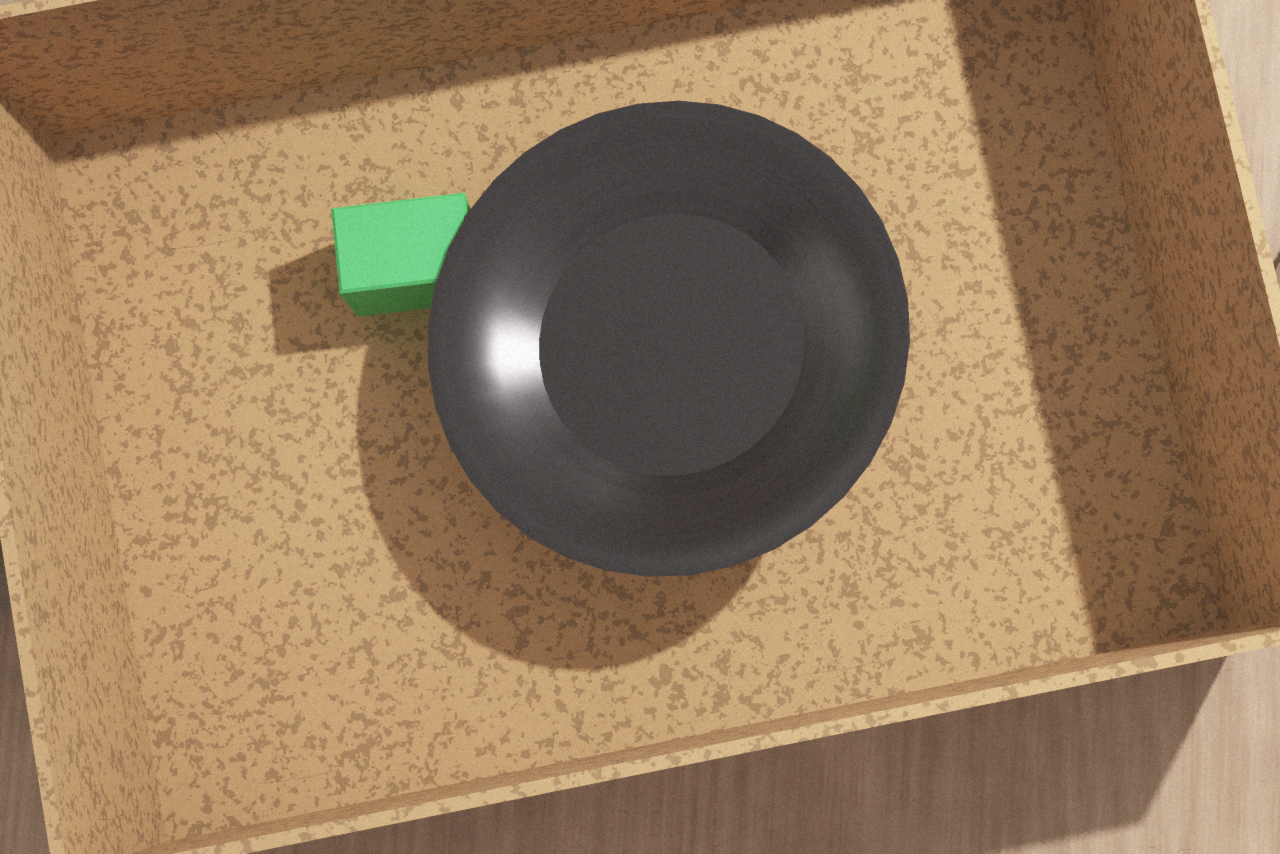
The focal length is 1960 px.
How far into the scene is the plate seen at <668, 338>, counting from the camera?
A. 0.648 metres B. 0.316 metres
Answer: A.
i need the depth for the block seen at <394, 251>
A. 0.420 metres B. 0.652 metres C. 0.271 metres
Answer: B.
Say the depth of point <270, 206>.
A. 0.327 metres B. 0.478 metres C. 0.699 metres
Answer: C.
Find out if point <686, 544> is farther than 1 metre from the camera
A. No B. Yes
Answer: A.
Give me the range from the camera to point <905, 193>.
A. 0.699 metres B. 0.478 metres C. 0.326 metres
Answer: A.
